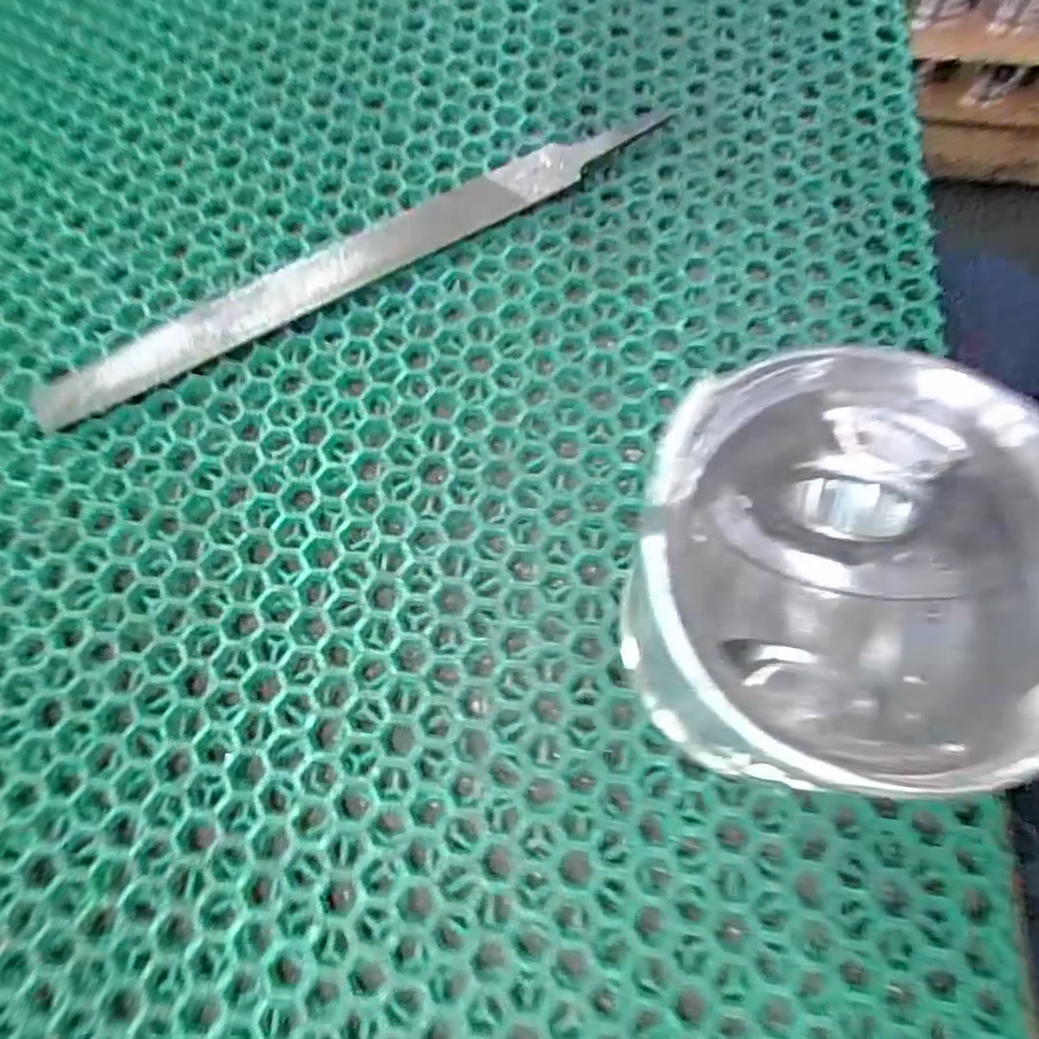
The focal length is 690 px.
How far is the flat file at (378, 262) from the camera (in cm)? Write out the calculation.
Edge pixels: (37, 415), (663, 114)
Real size ≈ 24.4 cm
Size in pixels = √((663 − 37)² + (415 − 114)²) = 695 px
Distance from the camera = focal length × real size / size in pixels = 690 × 24.4 / 695 = 24.2 cm
